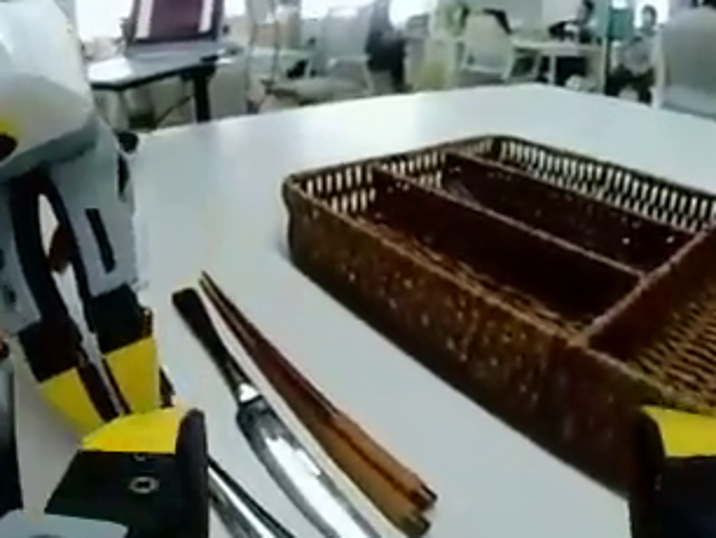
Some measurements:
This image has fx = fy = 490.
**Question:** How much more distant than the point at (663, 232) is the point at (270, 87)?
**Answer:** 247.3cm.

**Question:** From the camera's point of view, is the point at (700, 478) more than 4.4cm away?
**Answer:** Yes.

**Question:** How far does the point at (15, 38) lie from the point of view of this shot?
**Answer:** 11.4cm.

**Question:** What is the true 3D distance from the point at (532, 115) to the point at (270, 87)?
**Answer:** 225.4cm.

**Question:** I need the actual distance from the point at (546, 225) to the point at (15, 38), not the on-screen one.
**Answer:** 35.7cm.

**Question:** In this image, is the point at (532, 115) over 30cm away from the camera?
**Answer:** Yes.

